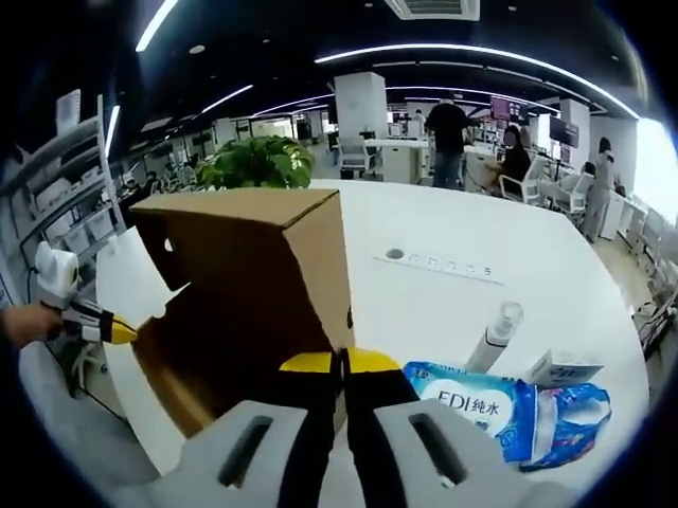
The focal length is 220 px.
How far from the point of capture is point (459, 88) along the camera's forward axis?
4.23 meters

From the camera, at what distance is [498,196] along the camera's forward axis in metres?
2.06

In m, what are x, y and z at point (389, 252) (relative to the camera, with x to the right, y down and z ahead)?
(0.112, 0.005, 0.495)

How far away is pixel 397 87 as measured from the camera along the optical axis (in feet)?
16.21

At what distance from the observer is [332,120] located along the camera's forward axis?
17.484 feet

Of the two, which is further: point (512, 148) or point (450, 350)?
point (512, 148)

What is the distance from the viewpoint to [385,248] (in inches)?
20.21

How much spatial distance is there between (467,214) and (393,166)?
8.474 feet

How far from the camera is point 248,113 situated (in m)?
5.30

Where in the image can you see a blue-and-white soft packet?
(507,412)

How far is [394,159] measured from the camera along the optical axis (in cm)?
290.0

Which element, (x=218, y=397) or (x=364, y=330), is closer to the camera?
(x=218, y=397)

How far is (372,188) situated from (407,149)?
2.29 metres

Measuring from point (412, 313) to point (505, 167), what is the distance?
2.58 metres

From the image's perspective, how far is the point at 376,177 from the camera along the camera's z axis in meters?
3.30

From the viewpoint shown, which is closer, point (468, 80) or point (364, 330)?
point (364, 330)

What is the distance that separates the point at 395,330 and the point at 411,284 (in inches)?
4.51

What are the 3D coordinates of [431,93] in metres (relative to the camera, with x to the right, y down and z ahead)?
(2.648, -4.519, 4.861)
